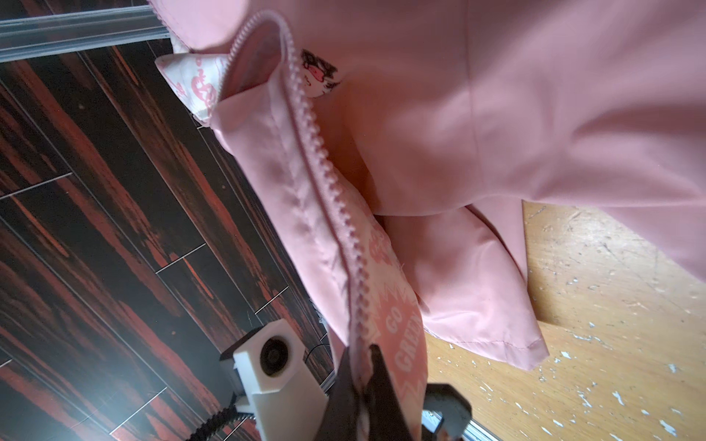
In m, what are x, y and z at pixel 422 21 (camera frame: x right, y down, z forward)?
(0.027, -0.079, 0.106)

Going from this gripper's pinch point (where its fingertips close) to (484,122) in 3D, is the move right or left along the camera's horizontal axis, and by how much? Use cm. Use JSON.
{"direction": "right", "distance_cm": 6.1}

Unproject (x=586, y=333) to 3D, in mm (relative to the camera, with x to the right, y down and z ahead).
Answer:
(161, 77, 175)

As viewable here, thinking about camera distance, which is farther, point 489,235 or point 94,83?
point 94,83

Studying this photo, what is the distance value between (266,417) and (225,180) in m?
0.589

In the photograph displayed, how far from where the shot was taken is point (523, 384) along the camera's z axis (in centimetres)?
25.2

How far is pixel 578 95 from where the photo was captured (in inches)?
4.06

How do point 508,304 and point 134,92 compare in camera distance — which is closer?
point 508,304

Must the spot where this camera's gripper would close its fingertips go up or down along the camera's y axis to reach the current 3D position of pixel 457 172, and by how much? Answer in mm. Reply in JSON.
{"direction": "up", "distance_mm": 75}

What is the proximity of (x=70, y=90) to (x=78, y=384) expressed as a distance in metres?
0.527

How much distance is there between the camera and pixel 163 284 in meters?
0.559

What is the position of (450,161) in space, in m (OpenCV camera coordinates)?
(0.052, -0.030, 0.141)

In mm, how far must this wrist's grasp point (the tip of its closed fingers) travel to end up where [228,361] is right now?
114

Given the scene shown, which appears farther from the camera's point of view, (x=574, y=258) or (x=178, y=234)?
(x=178, y=234)

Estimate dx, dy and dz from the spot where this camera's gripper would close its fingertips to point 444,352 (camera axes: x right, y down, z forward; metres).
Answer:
(0.117, 0.121, 0.243)

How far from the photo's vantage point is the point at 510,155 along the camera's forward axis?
0.401 feet

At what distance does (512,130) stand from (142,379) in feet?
2.618

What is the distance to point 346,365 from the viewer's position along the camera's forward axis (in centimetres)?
7.9

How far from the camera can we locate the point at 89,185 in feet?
1.558

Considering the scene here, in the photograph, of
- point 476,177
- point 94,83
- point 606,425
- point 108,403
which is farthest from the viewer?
point 108,403

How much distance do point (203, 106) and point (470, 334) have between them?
0.307m

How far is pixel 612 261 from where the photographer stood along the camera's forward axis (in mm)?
141

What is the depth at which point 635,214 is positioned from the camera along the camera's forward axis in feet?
0.372

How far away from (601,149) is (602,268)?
8.0cm

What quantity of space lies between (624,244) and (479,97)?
0.112 metres

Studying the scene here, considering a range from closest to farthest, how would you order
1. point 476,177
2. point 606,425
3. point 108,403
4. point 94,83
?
point 476,177 < point 606,425 < point 94,83 < point 108,403

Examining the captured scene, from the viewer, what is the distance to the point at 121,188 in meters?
0.504
